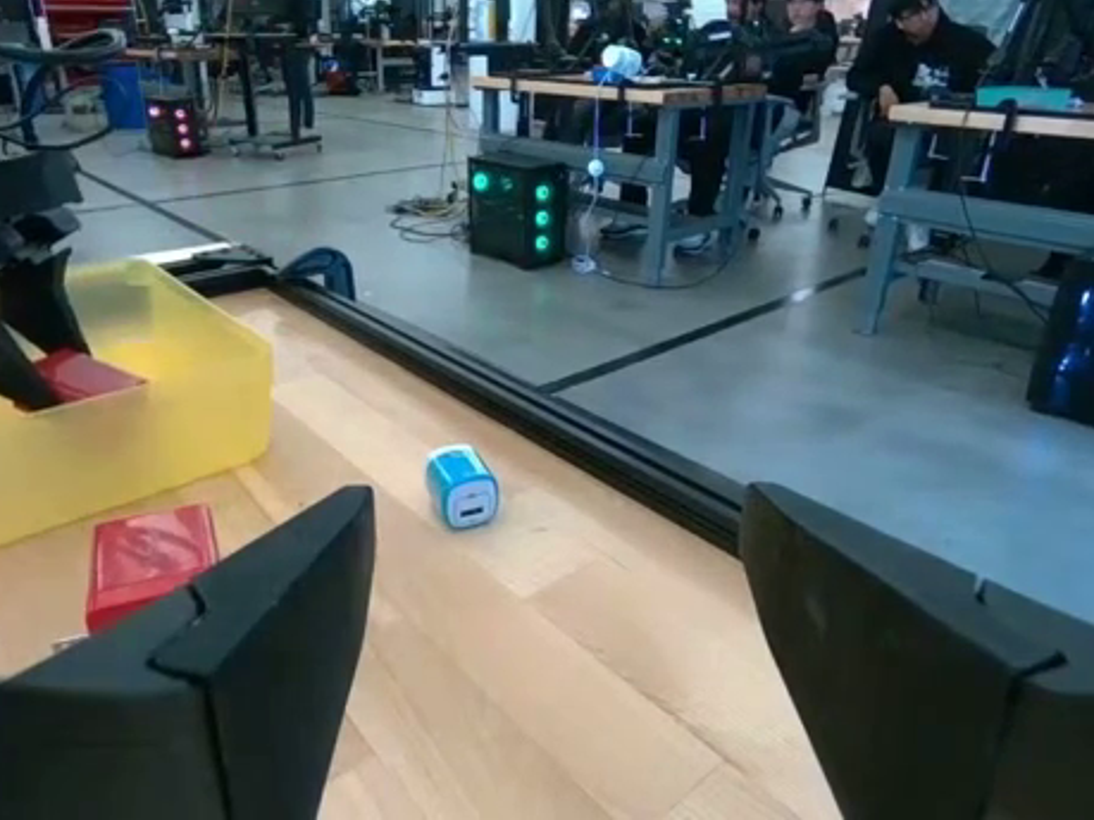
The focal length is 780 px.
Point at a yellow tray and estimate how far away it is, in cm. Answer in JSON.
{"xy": [177, 427], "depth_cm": 42.6}
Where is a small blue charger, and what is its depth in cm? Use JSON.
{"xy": [461, 487], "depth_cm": 38.2}
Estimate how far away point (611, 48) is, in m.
3.257
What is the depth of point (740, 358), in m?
2.635
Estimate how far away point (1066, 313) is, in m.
2.204
